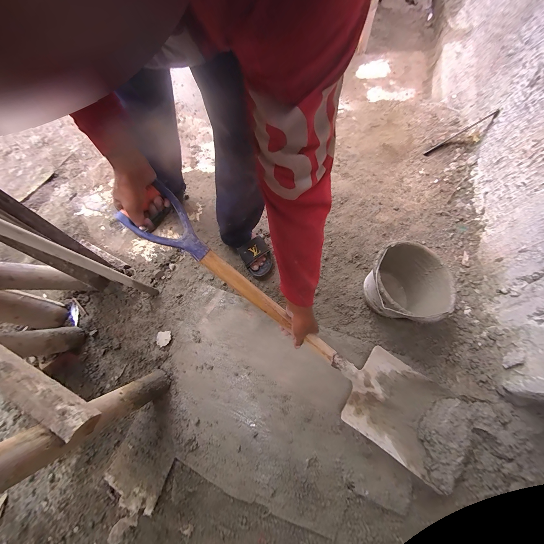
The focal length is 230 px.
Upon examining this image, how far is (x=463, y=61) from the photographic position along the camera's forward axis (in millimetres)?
1217

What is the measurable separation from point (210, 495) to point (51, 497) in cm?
41.1

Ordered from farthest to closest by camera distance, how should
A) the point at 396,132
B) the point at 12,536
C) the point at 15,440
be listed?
1. the point at 396,132
2. the point at 12,536
3. the point at 15,440

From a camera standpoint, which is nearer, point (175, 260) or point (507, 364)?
point (507, 364)

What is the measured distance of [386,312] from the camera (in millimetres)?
694

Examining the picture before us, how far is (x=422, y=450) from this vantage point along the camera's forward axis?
1.953ft

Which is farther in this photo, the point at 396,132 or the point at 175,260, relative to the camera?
the point at 396,132

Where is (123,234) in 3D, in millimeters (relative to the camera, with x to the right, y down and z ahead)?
(-610, -153, 942)

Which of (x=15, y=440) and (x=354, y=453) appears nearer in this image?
(x=15, y=440)

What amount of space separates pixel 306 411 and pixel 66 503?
662 millimetres

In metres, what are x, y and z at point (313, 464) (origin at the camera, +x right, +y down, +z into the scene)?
(0.108, 0.507, 0.603)

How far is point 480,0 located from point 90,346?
248.7 cm

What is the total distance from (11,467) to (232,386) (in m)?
0.441

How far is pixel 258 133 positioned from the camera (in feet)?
0.722

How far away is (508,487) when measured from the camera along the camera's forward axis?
55.8cm

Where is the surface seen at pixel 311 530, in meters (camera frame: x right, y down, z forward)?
(0.096, 0.629, 0.557)

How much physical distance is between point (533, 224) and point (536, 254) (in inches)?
3.66

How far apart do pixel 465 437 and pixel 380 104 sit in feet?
4.899

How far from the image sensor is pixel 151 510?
0.580 m

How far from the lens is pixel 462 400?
626mm

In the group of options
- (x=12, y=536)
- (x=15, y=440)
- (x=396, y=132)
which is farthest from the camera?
(x=396, y=132)

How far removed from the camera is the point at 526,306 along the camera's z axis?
585mm

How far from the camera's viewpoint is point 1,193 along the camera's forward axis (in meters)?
0.486
